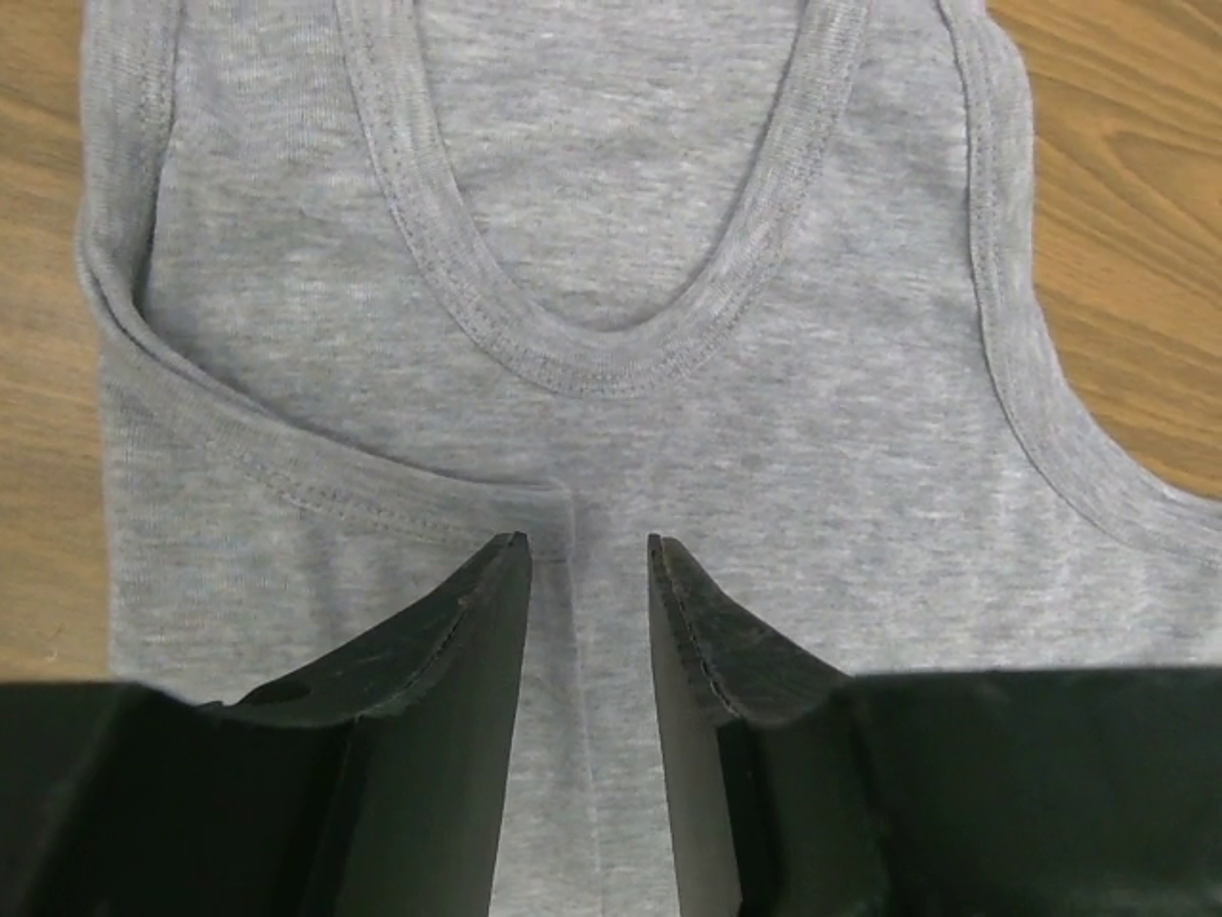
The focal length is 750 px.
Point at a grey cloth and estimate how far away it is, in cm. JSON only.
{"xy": [447, 276], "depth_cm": 15.9}
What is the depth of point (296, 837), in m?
0.04
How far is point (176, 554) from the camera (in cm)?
15.4
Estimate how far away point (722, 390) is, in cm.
17.9
